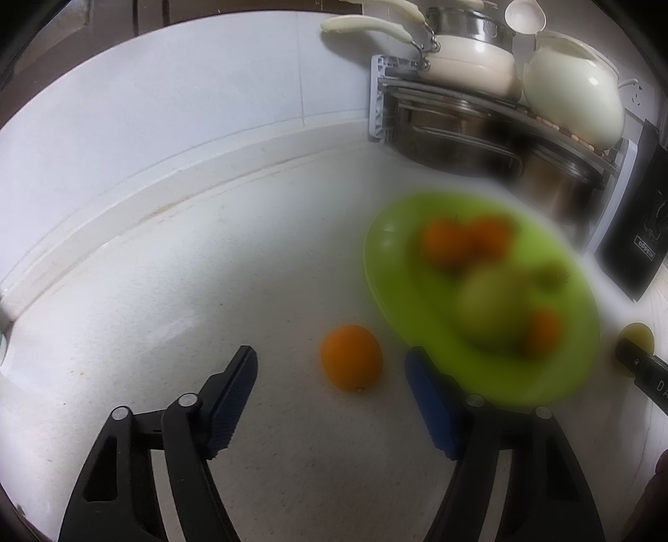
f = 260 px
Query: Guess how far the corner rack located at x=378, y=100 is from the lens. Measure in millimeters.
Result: Approximately 348 millimeters
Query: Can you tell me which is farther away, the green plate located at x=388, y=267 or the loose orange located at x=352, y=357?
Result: The green plate
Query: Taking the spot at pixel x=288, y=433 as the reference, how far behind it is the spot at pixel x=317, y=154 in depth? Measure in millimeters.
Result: Approximately 254 millimeters
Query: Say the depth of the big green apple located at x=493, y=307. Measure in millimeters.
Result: Approximately 117 millimeters
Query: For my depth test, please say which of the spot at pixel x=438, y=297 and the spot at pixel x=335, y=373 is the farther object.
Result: The spot at pixel x=438, y=297
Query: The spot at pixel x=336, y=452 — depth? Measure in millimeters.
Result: Approximately 110 millimeters
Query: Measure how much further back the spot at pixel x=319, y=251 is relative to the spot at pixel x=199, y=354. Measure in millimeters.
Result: Approximately 64 millimeters
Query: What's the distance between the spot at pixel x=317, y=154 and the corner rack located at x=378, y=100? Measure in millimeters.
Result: Approximately 147 millimeters
